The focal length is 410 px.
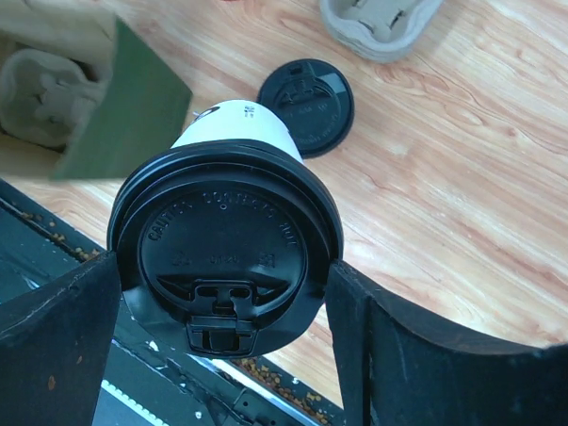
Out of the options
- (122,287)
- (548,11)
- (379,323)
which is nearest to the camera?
(379,323)

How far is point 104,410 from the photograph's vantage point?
52.0 centimetres

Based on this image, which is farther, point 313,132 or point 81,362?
point 313,132

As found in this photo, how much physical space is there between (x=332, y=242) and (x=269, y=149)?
3.9 cm

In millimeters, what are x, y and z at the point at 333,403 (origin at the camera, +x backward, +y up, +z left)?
(-507, -235, -60)

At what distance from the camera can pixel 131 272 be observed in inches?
5.55

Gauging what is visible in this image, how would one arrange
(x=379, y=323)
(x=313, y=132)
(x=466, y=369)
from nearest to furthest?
(x=466, y=369), (x=379, y=323), (x=313, y=132)

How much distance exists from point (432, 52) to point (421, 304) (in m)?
0.284

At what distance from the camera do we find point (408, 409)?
0.250ft

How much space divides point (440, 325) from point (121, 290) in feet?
0.341

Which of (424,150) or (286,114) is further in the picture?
(424,150)

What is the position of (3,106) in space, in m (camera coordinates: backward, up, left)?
(-0.404, 0.115, 0.304)

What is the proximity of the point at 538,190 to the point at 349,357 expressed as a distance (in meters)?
0.440

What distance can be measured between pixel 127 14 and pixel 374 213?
1.287 ft

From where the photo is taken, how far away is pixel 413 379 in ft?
0.241

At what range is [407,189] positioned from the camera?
0.477 metres

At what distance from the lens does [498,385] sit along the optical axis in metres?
0.052

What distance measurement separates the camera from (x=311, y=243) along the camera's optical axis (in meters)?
0.139

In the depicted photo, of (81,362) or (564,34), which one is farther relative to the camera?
(564,34)

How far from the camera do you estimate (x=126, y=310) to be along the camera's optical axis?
511 mm

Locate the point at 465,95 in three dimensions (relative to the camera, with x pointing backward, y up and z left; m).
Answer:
(-0.467, 0.129, -0.198)

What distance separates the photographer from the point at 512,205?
47.0 cm

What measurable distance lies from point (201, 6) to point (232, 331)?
1.488ft
